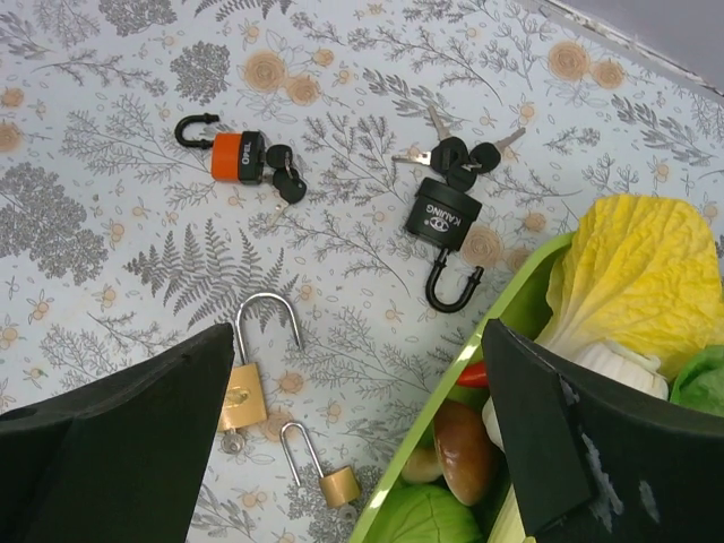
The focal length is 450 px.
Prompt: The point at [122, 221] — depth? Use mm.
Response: It's roughly 404 millimeters from the lens.

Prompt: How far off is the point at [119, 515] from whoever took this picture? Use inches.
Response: 3.2 inches, roughly.

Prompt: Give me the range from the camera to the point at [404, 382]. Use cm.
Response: Estimated at 39.3 centimeters.

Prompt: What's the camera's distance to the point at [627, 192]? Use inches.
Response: Looks like 16.2 inches.

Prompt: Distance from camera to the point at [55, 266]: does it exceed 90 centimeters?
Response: nope

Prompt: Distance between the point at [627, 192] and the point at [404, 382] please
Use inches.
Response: The distance is about 10.7 inches.

